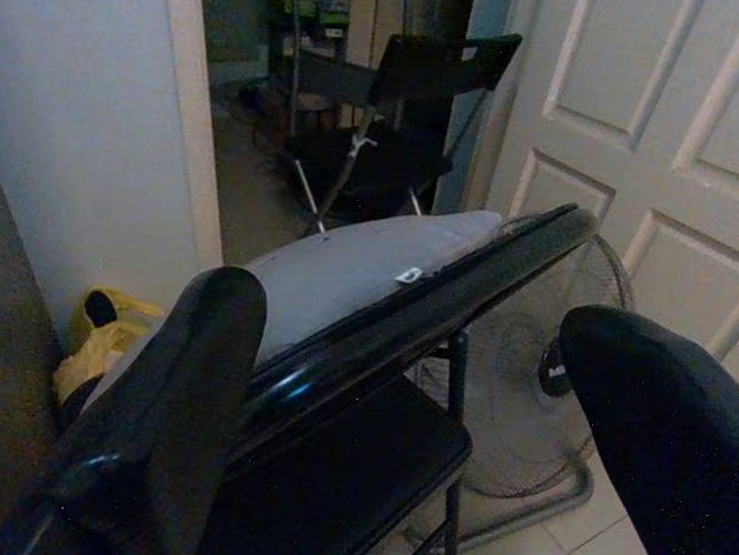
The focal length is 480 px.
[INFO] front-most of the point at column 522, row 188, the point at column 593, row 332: point at column 593, row 332
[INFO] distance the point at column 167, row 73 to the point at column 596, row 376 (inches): 31.2
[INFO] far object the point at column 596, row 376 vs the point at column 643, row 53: point at column 643, row 53
